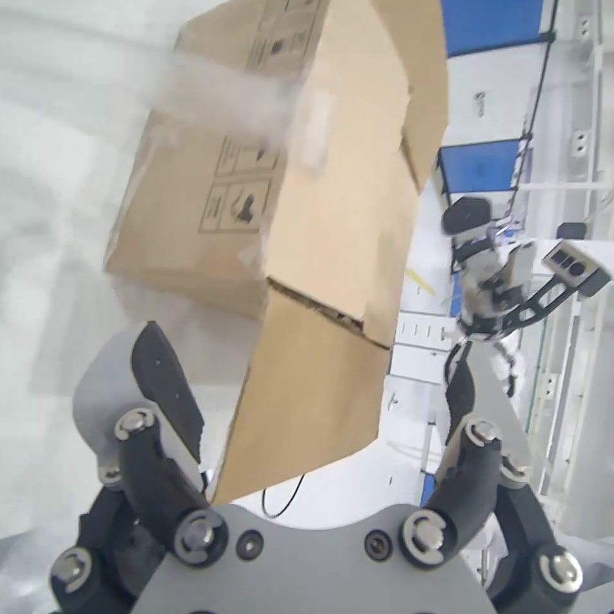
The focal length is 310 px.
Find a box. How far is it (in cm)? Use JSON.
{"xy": [224, 220], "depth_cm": 18.1}
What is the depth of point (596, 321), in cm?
485.6
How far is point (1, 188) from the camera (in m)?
0.176
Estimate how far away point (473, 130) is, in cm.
312.1
